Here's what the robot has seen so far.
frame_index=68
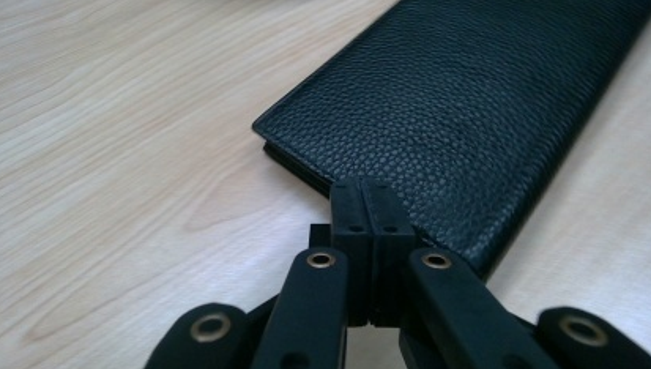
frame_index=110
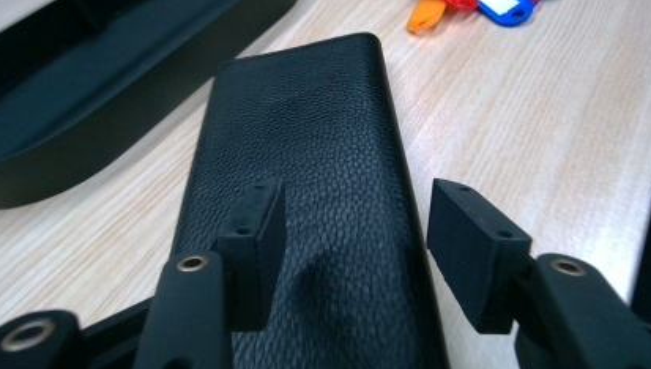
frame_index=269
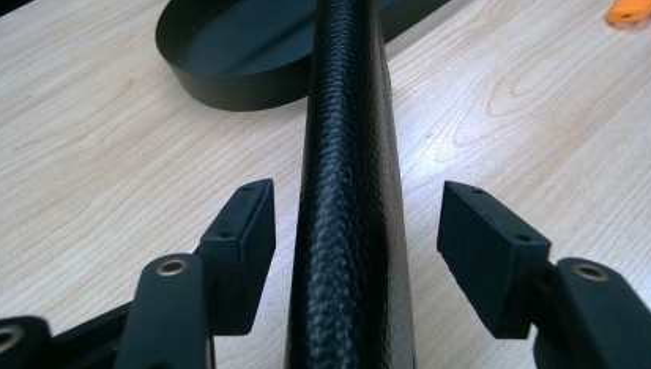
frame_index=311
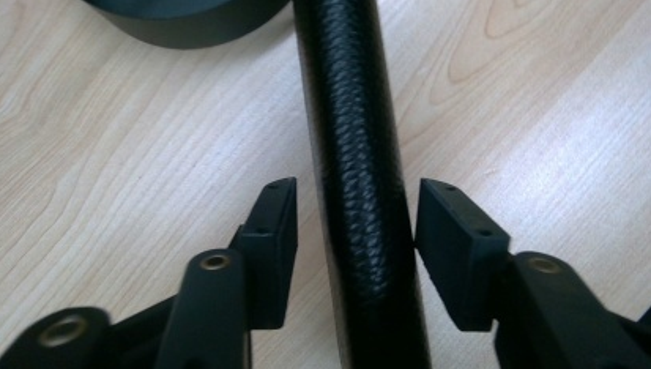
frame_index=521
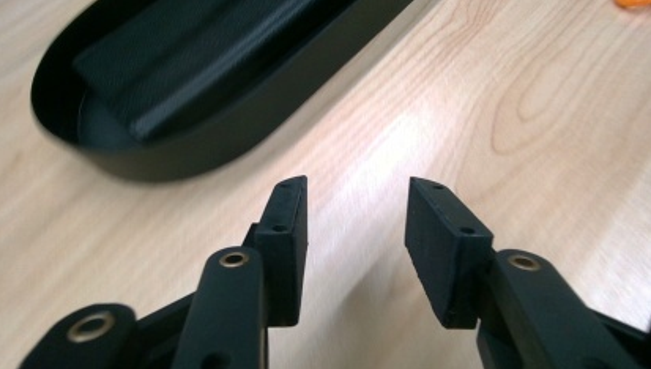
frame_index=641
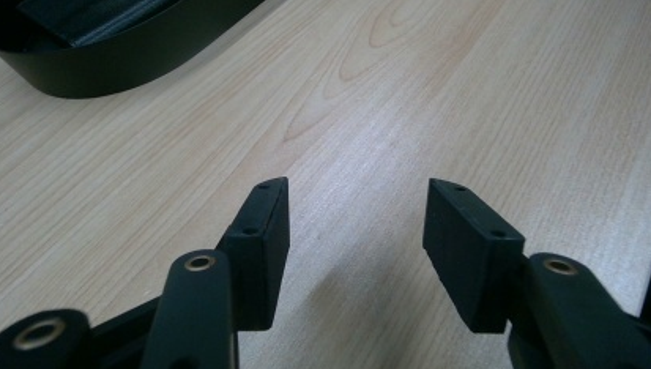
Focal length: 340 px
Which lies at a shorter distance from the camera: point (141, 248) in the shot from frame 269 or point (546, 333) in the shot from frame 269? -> point (546, 333) in the shot from frame 269
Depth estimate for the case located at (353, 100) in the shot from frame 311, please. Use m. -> 0.092 m
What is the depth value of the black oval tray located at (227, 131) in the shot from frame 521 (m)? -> 0.156 m
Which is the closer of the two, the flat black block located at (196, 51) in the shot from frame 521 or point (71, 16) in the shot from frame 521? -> the flat black block located at (196, 51) in the shot from frame 521
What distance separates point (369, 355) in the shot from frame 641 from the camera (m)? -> 0.107 m
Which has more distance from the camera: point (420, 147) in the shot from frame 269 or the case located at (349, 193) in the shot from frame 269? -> point (420, 147) in the shot from frame 269
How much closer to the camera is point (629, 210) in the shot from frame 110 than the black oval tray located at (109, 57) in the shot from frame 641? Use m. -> 0.053 m
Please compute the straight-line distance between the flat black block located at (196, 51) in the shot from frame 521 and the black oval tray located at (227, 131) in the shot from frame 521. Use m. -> 0.065 m
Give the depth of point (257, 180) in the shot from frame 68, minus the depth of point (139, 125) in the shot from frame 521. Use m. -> -0.033 m
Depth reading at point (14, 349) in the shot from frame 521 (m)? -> 0.145 m
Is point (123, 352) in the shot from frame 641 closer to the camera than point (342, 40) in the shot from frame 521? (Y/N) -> Y
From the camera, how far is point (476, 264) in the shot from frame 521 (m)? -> 0.073 m
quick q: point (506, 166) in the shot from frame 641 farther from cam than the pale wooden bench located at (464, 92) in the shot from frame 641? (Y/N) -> N
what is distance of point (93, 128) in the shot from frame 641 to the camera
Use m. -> 0.185 m
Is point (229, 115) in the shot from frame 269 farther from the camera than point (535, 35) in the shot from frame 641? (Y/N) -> Y
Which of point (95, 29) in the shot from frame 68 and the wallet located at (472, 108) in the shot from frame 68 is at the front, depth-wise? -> the wallet located at (472, 108) in the shot from frame 68
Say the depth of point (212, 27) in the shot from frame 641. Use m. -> 0.207 m
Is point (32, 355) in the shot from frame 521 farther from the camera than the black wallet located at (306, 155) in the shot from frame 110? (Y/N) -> N
